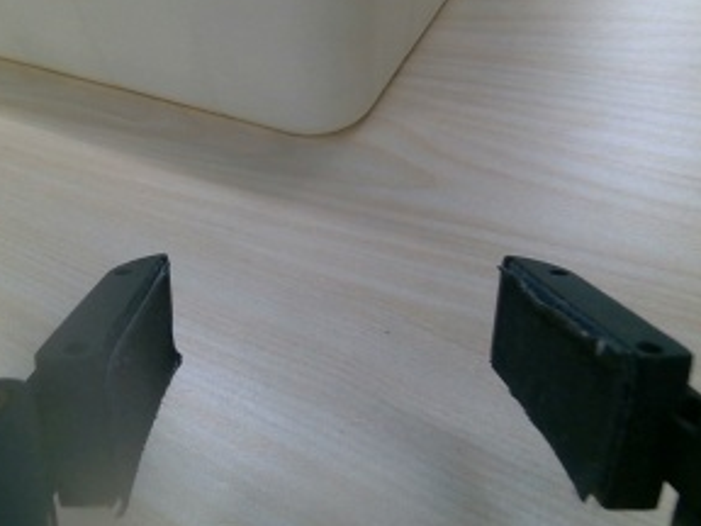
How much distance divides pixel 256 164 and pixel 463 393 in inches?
4.37

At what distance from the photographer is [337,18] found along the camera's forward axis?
0.162m

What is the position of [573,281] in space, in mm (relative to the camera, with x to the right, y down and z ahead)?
(36, 3, 92)

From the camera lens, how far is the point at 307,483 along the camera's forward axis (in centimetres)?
12.6

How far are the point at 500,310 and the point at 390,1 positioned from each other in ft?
0.411

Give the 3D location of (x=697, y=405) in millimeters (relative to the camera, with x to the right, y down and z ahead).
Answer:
(44, 18, 74)

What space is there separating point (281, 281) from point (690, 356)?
4.43 inches

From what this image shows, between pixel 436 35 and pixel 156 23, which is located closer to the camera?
pixel 156 23

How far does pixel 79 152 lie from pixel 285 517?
0.165 meters

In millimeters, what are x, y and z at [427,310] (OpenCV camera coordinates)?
(21, 14, 156)

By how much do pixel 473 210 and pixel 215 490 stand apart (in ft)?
0.380

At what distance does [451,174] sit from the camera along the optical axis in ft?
0.627

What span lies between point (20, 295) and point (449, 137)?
0.161 meters

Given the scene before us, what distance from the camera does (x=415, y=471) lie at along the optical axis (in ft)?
0.420

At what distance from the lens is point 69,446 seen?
0.215 ft

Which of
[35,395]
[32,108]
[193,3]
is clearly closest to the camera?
[35,395]

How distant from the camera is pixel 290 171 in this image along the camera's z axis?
0.637 feet

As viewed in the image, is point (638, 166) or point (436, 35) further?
point (436, 35)

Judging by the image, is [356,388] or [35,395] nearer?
[35,395]

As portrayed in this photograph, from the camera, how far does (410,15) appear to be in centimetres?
20.7

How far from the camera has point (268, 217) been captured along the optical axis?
0.591ft

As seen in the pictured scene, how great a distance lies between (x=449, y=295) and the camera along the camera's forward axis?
6.26 inches

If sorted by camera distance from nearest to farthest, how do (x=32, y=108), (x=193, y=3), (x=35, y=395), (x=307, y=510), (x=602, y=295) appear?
(x=35, y=395)
(x=602, y=295)
(x=307, y=510)
(x=193, y=3)
(x=32, y=108)
